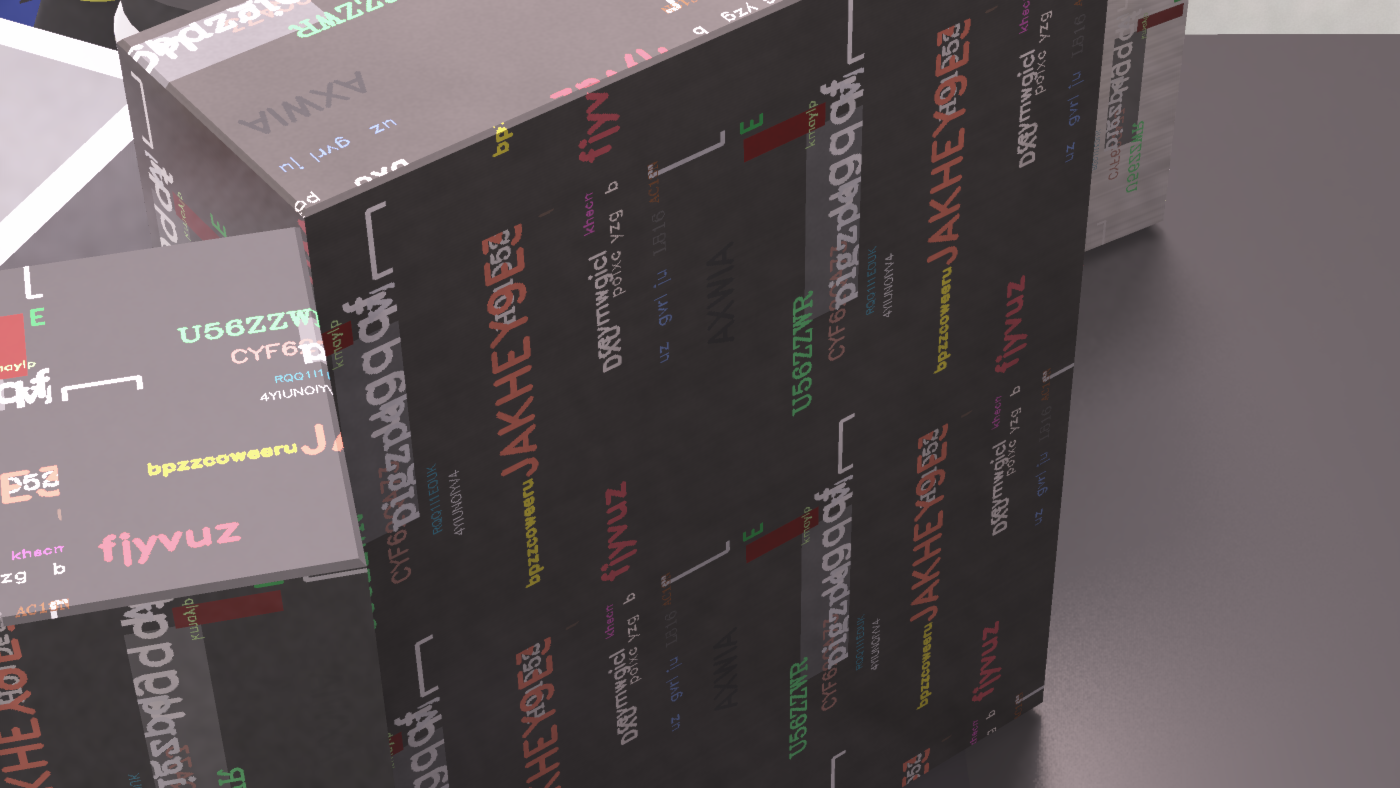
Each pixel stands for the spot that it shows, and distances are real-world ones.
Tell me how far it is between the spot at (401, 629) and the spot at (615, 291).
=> Roughly 6.6cm in a straight line.
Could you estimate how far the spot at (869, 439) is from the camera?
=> 52.2cm from the camera.
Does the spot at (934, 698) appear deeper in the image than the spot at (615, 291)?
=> Yes.
